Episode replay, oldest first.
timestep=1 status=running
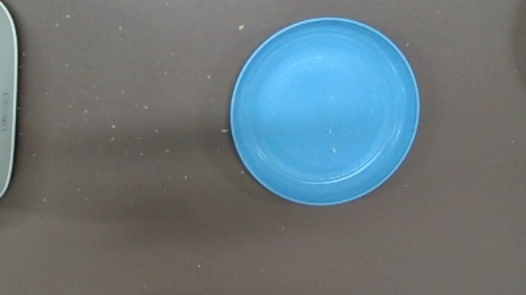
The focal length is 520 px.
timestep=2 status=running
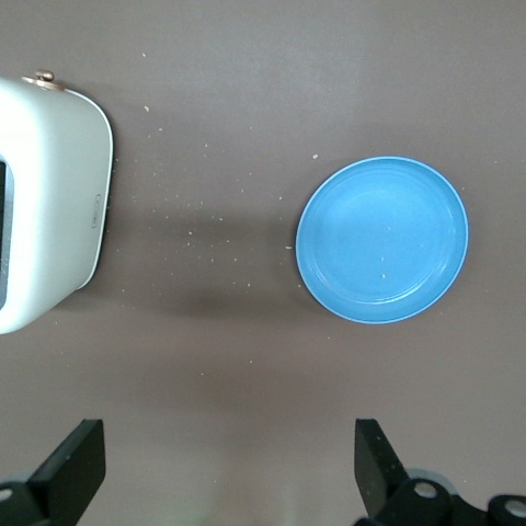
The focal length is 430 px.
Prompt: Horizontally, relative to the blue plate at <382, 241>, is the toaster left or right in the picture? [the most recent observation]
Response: left

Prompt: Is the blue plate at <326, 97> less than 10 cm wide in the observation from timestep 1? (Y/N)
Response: N

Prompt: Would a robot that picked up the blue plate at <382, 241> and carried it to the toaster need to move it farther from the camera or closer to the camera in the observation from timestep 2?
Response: closer

